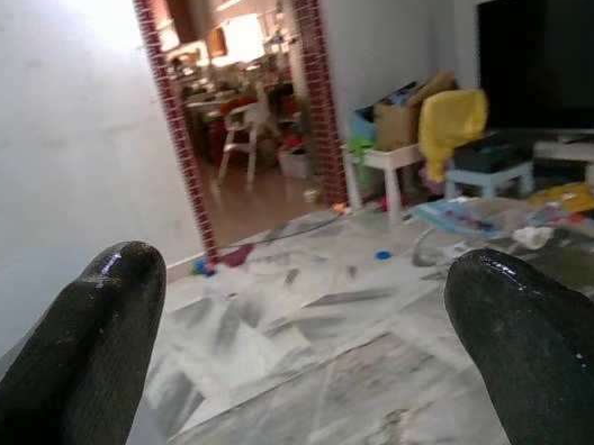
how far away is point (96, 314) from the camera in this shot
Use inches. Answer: Approximately 3 in
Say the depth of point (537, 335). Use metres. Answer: Approximately 0.08 m
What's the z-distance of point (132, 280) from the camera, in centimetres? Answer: Approximately 8 cm
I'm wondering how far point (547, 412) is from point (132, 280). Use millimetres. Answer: Approximately 73 mm
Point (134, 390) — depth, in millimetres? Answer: Approximately 81 mm
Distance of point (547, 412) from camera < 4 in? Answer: Yep
